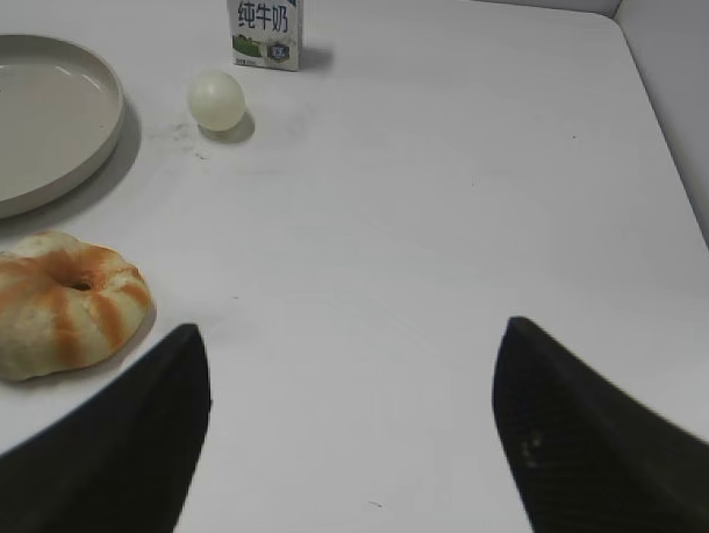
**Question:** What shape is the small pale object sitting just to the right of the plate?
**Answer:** It is round, like a ball.

**Question:** I'm trying to figure out if the spot at pixel 557,475 or the croissant near 58,301 is closer to the camera. Which?
**Answer:** Pretty sure it's the spot at pixel 557,475.

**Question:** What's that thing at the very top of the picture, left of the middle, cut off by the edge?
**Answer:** a milk carton

**Question:** Give me the depth of the spot at pixel 228,200. Give it in m.
**Answer:** It's about 0.454 meters away.

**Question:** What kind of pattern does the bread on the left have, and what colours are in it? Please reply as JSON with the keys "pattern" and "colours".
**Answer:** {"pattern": "stripes", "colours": ["cream", "orange-brown"]}

